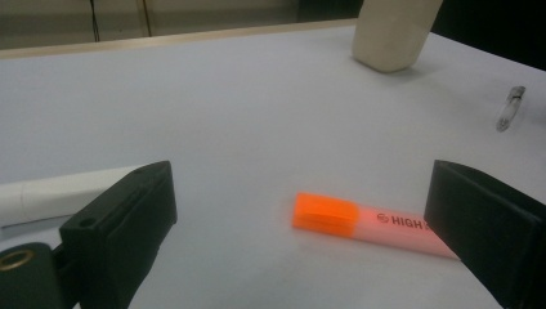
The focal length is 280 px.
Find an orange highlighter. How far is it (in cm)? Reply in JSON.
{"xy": [326, 215], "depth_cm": 17.9}
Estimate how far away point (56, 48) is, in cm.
41.0
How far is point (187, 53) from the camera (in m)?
0.387
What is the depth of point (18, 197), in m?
0.157
